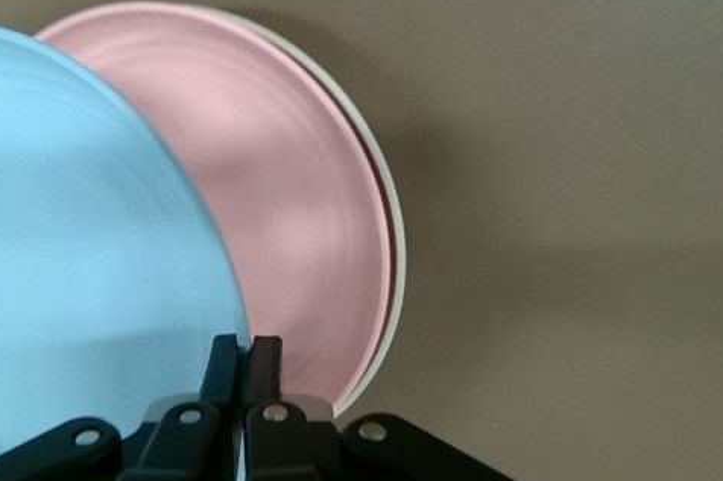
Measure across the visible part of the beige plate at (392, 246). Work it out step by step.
Physical size ≈ 16.2 cm
Opposite edges: (149, 2), (388, 348)
Size in pixels = √((388 − 149)² + (348 − 2)²) = 421 px
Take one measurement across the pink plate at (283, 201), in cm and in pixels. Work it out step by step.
Physical size ≈ 16.1 cm
Opposite edges: (149, 4), (388, 346)
Size in pixels = √((388 − 149)² + (346 − 4)²) = 417 px
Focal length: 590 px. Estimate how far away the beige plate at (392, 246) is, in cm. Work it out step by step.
Depth = focal length × physical size ÷ size in pixels = 590 × 16.2 ÷ 421 = 22.7 cm
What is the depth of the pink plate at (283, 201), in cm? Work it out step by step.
Depth = focal length × physical size ÷ size in pixels = 590 × 16.1 ÷ 417 = 22.8 cm
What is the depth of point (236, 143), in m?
0.239
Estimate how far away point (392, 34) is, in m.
0.225
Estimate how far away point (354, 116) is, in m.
0.222
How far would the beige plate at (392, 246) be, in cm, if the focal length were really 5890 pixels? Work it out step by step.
Depth = focal length × physical size ÷ size in pixels = 5890 × 16.2 ÷ 421 = 226.6 cm
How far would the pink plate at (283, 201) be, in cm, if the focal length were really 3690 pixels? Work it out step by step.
Depth = focal length × physical size ÷ size in pixels = 3690 × 16.1 ÷ 417 = 142.5 cm
